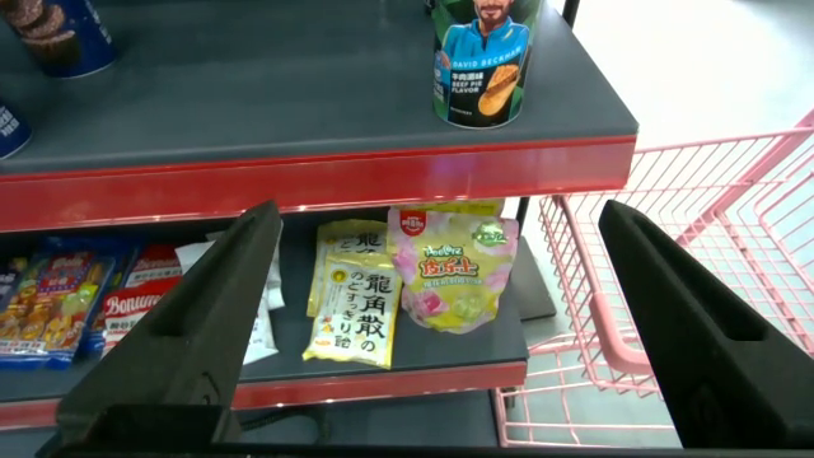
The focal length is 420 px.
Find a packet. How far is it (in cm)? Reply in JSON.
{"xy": [354, 322], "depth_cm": 66.0}
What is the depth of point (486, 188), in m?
0.303
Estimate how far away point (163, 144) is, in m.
0.289
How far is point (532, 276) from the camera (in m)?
1.300
